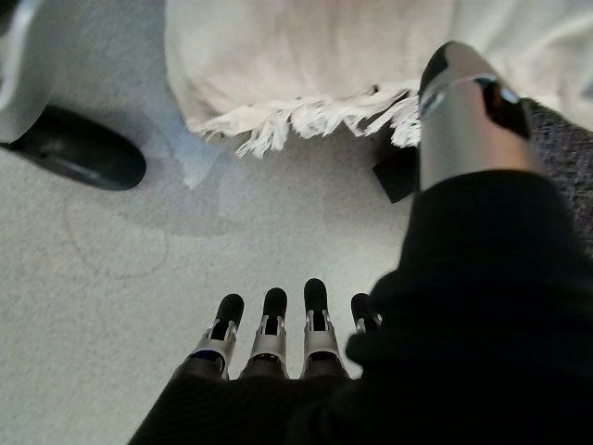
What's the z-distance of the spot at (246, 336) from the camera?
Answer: ~46.0 cm.
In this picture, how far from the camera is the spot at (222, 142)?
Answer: ~38.8 cm.
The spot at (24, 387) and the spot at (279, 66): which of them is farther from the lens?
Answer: The spot at (24, 387).
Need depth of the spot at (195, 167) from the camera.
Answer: ~38.9 cm.
